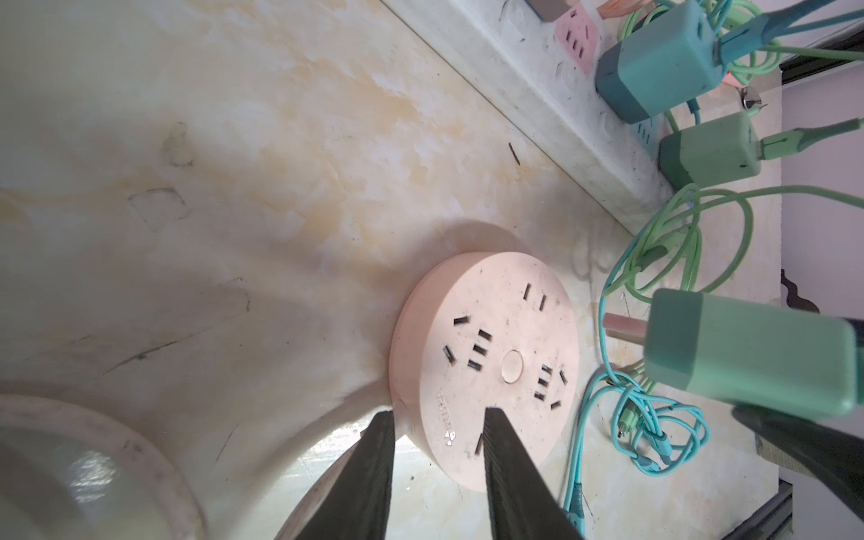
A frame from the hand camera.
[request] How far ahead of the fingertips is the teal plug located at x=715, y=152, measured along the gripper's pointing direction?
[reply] 0.138 metres.
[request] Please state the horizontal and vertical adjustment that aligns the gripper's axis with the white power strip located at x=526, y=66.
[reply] Right 0.044 metres, up 0.100 metres.
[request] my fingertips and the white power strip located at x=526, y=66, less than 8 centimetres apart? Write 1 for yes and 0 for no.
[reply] 0
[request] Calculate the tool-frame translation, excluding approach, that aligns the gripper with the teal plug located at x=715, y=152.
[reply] Right 0.179 metres, up 0.058 metres.
